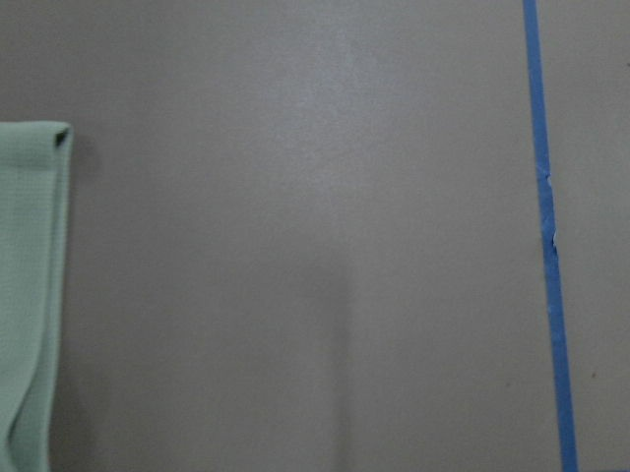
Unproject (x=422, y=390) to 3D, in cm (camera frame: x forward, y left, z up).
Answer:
(24.0, -5.6, -8.2)

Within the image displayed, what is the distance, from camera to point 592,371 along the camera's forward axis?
10.31 inches

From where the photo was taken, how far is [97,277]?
21.7 centimetres

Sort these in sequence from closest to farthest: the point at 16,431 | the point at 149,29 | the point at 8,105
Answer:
the point at 16,431 < the point at 8,105 < the point at 149,29

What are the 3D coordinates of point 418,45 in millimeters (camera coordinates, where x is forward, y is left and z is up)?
(283, -64, 118)

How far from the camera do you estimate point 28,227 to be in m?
0.22

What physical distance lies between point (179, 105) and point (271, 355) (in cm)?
14.0

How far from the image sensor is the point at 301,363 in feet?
0.75

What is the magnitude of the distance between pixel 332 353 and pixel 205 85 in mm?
159

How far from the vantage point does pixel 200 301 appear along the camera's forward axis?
0.735 ft

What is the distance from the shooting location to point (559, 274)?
27.0cm

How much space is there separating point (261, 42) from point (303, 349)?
17.3 centimetres

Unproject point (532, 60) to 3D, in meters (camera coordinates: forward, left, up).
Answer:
(0.298, -0.142, 0.115)

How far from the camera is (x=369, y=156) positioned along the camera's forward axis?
0.26 m

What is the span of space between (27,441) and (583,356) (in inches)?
11.32

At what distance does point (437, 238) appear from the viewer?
0.850 feet

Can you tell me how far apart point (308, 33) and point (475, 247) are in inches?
6.26

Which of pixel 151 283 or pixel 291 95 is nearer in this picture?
pixel 151 283

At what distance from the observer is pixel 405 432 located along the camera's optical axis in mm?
234

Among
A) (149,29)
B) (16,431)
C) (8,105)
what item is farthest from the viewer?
(149,29)

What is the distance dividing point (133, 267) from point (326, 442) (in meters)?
0.13

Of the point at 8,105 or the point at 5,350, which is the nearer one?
the point at 5,350
